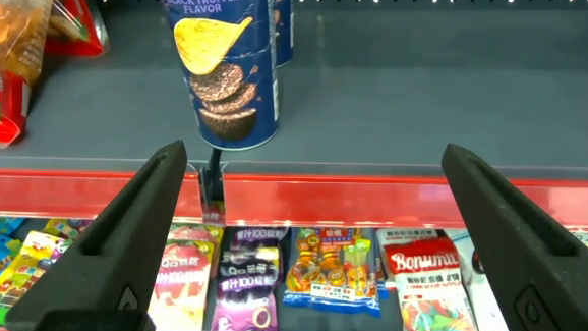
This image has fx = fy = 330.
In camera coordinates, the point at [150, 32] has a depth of 40cm.
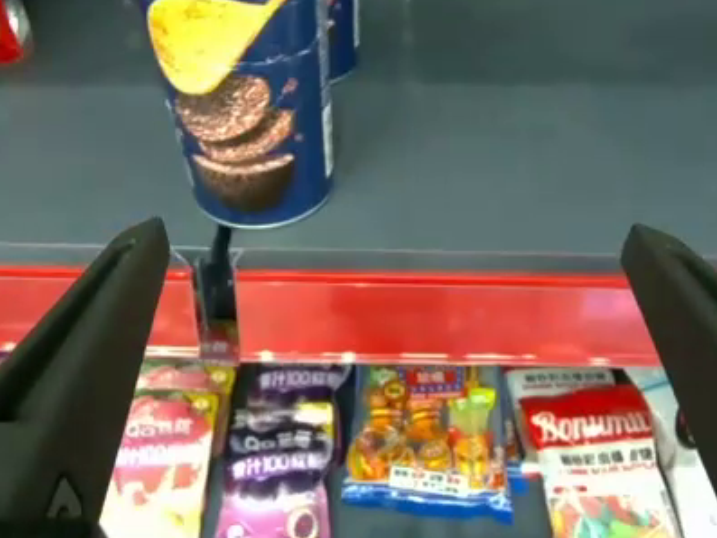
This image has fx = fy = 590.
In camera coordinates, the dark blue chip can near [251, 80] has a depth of 21cm.
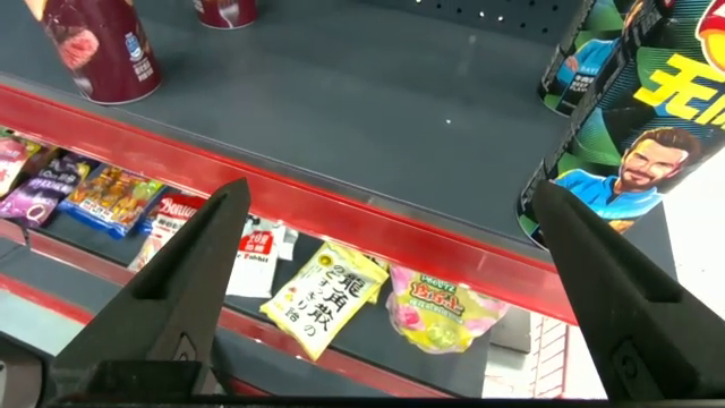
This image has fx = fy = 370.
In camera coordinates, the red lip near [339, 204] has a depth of 27cm.
